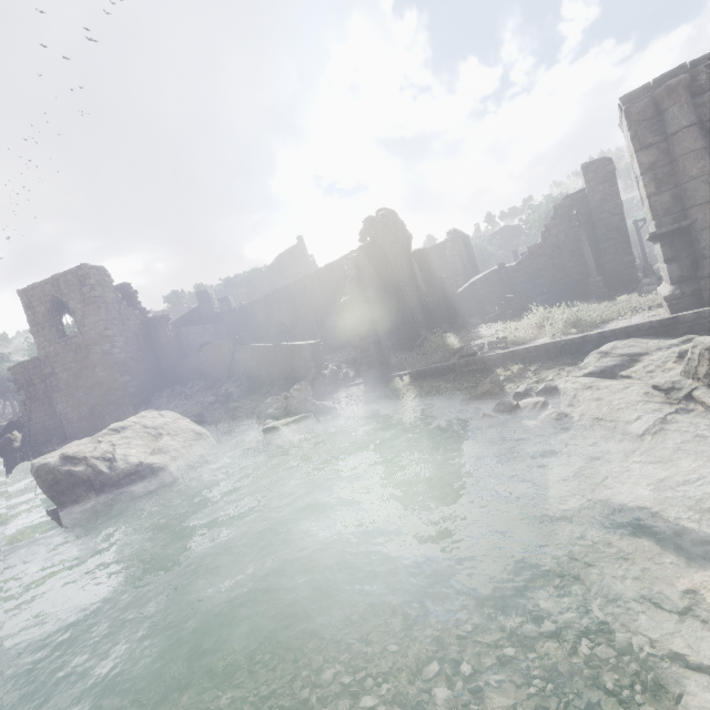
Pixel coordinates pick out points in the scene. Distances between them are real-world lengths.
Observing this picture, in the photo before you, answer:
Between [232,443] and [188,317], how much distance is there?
23.9m

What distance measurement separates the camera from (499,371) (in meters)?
11.2

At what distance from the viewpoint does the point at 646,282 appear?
17.0 m

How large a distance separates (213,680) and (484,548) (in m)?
4.66

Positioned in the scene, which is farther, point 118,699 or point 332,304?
point 332,304

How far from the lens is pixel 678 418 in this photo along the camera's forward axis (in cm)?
597

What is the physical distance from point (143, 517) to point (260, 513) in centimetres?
383

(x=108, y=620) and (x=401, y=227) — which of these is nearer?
(x=108, y=620)

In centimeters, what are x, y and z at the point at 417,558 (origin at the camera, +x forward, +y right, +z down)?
(643, 114, 369)

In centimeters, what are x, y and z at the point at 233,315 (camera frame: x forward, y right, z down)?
(3462, -1185, -384)

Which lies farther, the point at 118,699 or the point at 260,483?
the point at 260,483

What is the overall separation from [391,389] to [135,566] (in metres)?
9.44

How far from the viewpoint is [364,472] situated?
32.4 feet

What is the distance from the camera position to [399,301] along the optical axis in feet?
60.3

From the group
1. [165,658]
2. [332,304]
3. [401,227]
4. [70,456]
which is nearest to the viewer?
[165,658]

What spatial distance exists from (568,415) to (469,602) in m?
4.45

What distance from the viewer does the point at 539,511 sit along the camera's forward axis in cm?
605

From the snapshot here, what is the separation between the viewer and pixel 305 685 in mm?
4727

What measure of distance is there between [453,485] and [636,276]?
17.7 meters

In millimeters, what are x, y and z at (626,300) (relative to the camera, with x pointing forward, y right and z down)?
(14414, 11013, -2230)

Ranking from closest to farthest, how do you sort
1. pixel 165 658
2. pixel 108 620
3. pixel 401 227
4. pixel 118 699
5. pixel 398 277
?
pixel 118 699
pixel 165 658
pixel 108 620
pixel 398 277
pixel 401 227

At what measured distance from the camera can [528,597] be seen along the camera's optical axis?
4.88 m

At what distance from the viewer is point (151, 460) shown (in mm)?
11344
